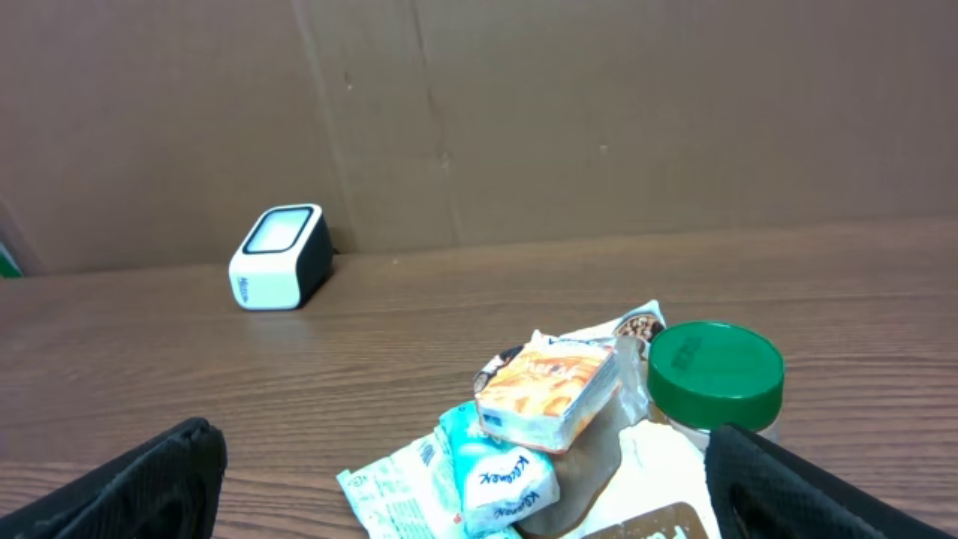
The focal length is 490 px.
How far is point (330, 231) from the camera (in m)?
0.684
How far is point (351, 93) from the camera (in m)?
0.590
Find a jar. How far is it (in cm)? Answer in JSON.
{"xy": [716, 364], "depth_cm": 24.7}
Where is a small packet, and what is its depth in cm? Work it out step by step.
Position in the image: (506, 485)
Edge pixels: (454, 473), (536, 451)
Apparent span = sqrt((536 - 454)^2 + (473 - 451)^2) = 85 px
True span ≈ 4.3 cm
Depth = focal length * true span / apparent span = 490 * 4.3 / 85 = 24.8 cm
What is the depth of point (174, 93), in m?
0.640
